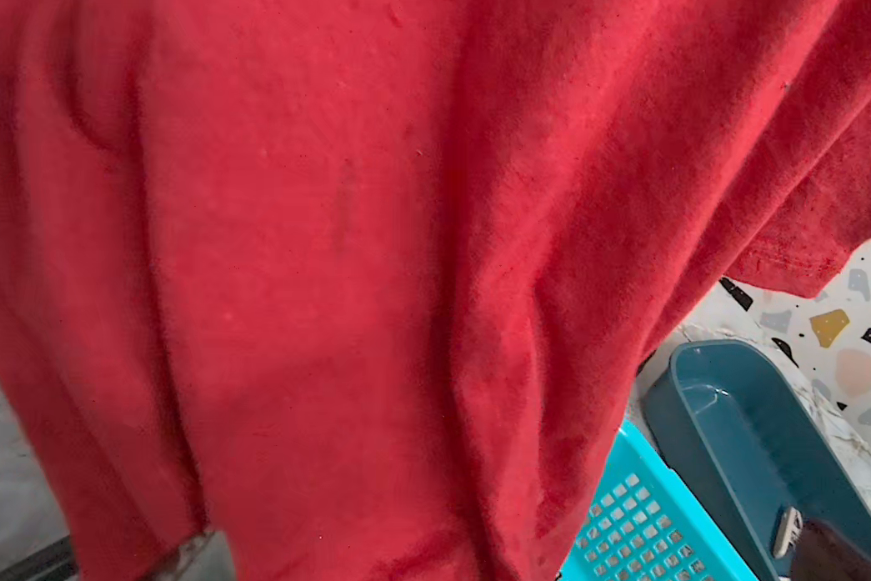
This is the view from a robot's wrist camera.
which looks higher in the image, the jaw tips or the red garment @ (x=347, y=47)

the red garment @ (x=347, y=47)

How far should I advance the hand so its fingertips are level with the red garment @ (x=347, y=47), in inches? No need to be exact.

3

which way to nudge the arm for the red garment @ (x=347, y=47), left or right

left

